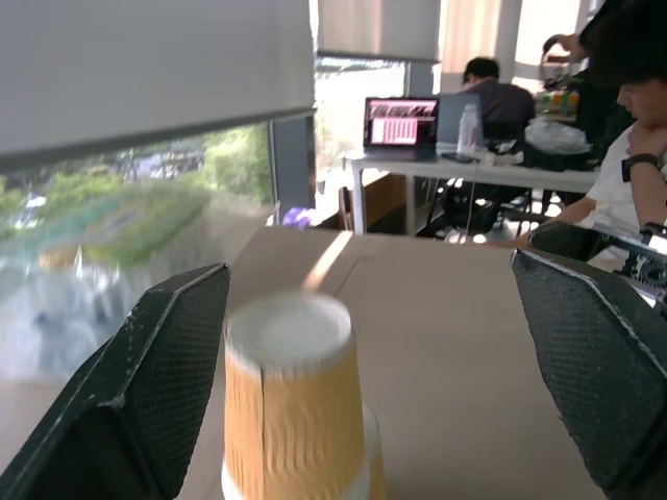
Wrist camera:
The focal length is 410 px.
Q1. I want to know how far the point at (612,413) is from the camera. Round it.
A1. That's 7 cm.

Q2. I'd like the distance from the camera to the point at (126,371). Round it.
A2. I'd estimate 6 cm.

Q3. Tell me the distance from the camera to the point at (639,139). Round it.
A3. Looks like 95 cm.

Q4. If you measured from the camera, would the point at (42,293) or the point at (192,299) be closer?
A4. It looks like the point at (192,299) is nearer.

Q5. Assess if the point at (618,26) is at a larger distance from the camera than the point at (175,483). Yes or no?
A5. Yes

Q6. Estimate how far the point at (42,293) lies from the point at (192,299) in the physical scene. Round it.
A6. Looks like 33 cm.

